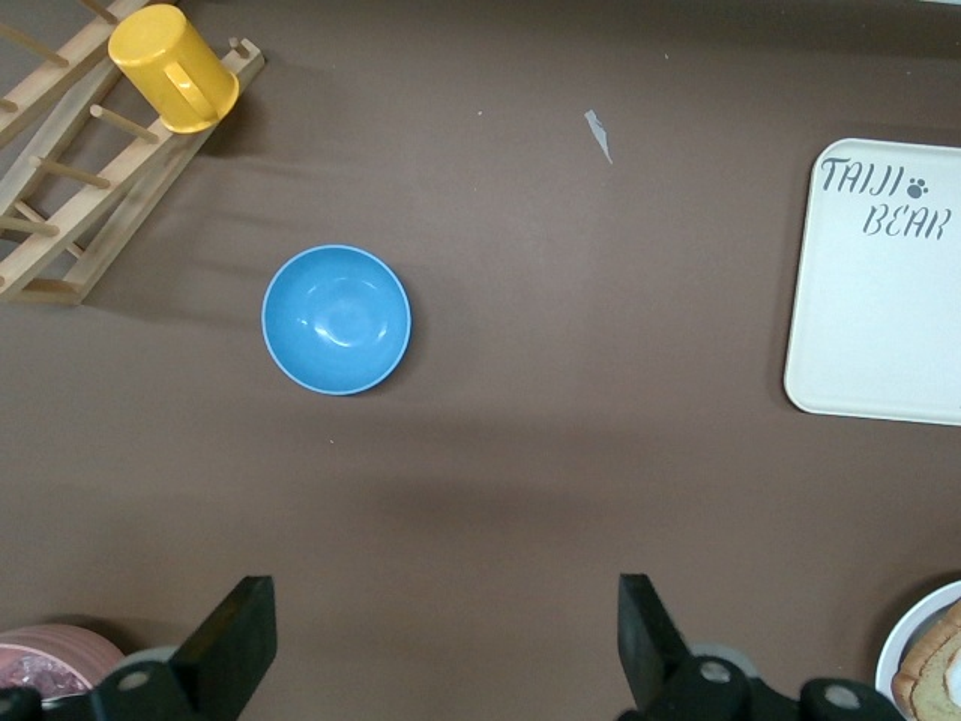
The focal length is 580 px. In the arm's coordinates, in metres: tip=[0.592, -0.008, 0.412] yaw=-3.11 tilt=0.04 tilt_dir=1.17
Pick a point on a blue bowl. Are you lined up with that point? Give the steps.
Blue bowl: at (335, 319)
Spot straight below the gripper: (482, 376)
Offset right in the picture ~ -0.139 m
Offset up in the picture ~ 0.060 m
Picture right, in the arm's axes = (cos(yaw), sin(yaw)) = (cos(-3.11), sin(-3.11)) = (-1.000, -0.032)
Picture up, in the arm's axes = (-sin(yaw), cos(yaw)) = (0.032, -1.000)
Move = offset right * picture right + offset up * picture up = -0.139 * (-1.000, -0.032) + 0.060 * (0.032, -1.000) = (0.141, -0.056) m
Goal = tip + move = (0.592, -0.008) + (0.141, -0.056) = (0.733, -0.064) m
Distance to move = sqrt(0.141**2 + (-0.056)**2) = 0.152 m
Lined up (within 0.02 m)? 0.152 >= 0.02, so no
